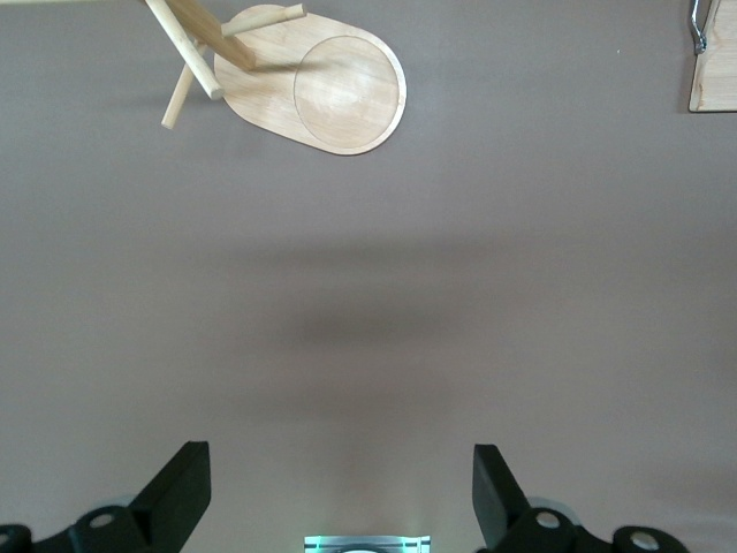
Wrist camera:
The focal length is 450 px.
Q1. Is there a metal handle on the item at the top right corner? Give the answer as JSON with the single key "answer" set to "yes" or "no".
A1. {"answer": "yes"}

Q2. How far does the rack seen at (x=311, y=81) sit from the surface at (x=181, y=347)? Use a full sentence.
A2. The distance separating the surface at (x=181, y=347) and the rack seen at (x=311, y=81) is roughly 37.5 centimetres.

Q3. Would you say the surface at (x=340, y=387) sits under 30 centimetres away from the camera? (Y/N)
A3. N

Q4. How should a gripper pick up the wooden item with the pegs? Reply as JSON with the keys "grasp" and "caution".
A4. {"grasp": "close the fingers around the thick upright post", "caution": "avoid bumping the thin pegs, and lift slowly so it does not tip"}

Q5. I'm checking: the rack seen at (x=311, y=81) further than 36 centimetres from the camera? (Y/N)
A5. Y

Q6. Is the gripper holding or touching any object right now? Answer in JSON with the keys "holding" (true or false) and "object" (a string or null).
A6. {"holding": false, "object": null}

